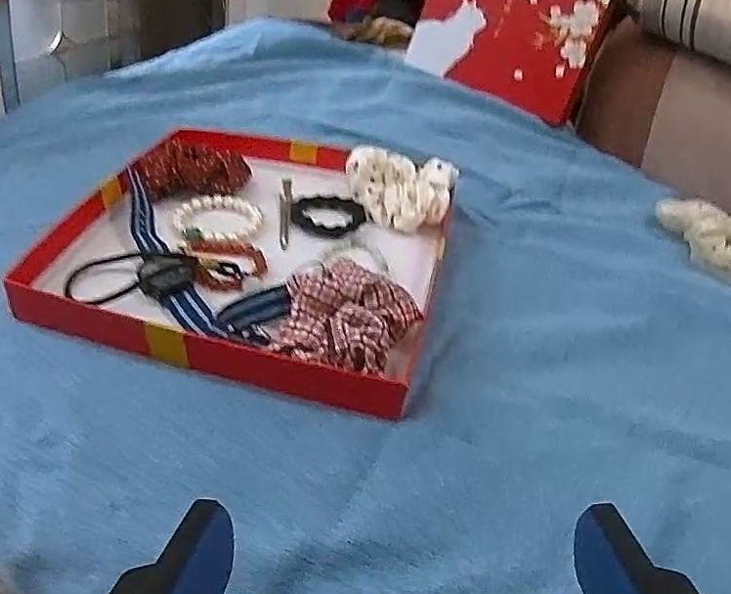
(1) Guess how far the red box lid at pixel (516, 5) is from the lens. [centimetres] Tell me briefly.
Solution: It's 67.9 cm away.
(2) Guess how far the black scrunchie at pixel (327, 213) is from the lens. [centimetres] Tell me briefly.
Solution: It's 46.8 cm away.
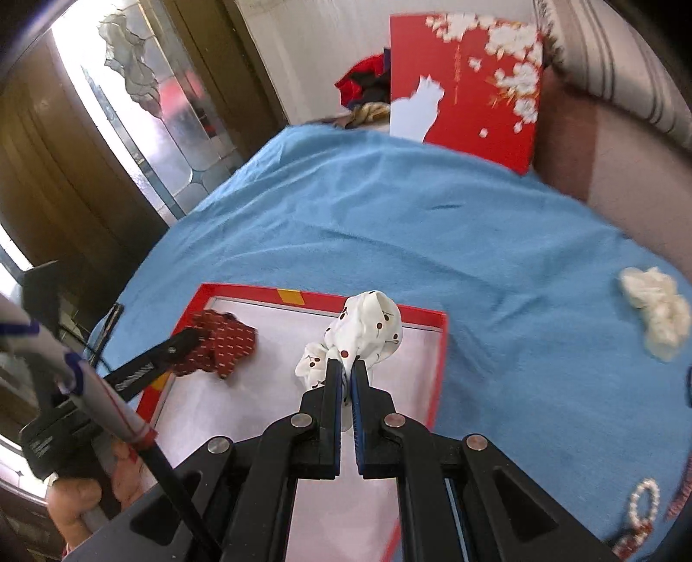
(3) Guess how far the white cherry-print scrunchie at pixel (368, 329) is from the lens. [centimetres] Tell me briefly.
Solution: It's 11.5 cm away.
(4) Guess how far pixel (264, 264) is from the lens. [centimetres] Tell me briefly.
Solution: It's 30.7 cm away.
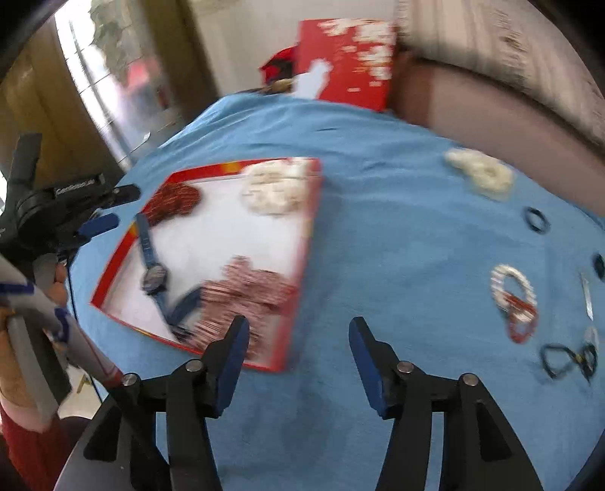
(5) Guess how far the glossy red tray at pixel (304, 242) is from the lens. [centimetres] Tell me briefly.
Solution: It's 22.4 cm away.
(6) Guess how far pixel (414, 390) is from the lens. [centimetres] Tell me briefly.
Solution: It's 6.0 cm away.
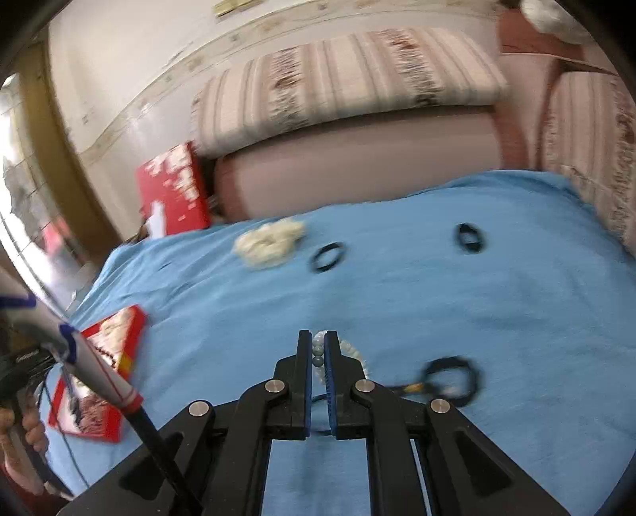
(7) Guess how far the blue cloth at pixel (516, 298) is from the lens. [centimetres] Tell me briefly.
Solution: It's 20.4 cm away.
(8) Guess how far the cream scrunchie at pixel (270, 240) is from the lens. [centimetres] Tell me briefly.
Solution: It's 39.7 cm away.
